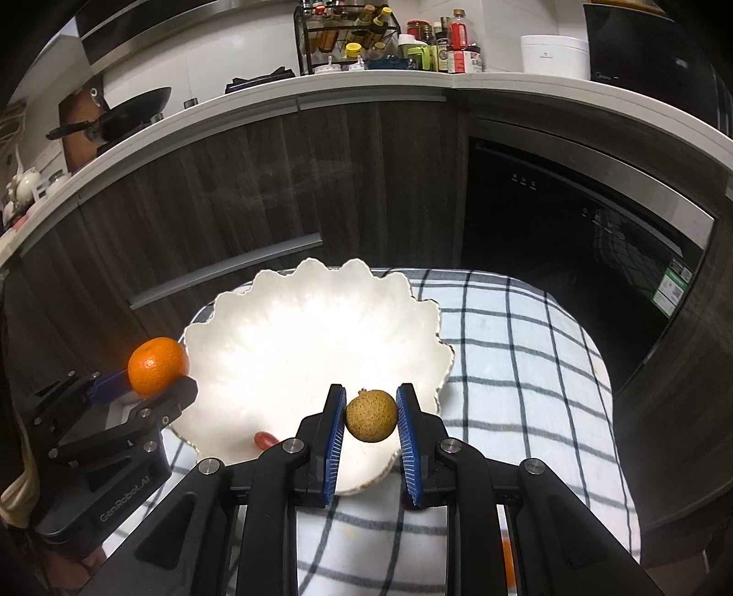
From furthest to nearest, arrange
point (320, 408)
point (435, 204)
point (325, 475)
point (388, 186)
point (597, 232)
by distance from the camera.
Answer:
point (435, 204), point (388, 186), point (597, 232), point (320, 408), point (325, 475)

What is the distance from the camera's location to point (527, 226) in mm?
516

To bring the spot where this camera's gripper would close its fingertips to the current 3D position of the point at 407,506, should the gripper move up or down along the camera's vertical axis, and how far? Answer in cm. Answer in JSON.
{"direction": "down", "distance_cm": 12.3}

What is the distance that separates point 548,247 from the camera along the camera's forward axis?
480 millimetres

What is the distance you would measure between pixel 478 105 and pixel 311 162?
41.5cm

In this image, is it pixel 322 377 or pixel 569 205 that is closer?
pixel 322 377

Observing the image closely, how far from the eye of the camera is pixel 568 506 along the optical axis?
42mm

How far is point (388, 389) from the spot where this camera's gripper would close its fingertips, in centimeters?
15.6

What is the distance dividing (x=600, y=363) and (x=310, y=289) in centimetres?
39.2

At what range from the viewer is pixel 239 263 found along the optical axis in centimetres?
64.6

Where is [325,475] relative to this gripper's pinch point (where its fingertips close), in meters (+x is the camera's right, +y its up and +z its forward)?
(-0.013, -0.006, -0.062)

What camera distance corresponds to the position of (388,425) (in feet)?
0.331

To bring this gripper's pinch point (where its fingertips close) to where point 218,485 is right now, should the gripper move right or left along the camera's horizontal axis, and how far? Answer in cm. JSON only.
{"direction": "left", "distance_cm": 3.8}

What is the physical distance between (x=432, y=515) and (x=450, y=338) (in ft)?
0.670

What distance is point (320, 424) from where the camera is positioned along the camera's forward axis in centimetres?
8.5

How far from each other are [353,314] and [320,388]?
4.01 inches

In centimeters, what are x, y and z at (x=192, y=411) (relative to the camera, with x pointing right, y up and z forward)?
(-17.3, -9.3, 22.5)

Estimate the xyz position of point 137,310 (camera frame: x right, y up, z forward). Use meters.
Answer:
(-0.656, 0.018, 0.598)

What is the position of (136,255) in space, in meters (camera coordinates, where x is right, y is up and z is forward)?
(-0.584, 0.153, 0.516)

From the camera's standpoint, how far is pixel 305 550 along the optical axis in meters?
0.170

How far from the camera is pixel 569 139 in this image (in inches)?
12.71

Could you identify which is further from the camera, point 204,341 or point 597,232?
point 597,232

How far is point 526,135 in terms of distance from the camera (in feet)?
1.337

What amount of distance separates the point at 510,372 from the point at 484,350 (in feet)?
0.137

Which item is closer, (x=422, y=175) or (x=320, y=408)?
(x=320, y=408)

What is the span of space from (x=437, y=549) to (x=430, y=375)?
156 mm

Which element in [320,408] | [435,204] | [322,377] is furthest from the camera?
[435,204]
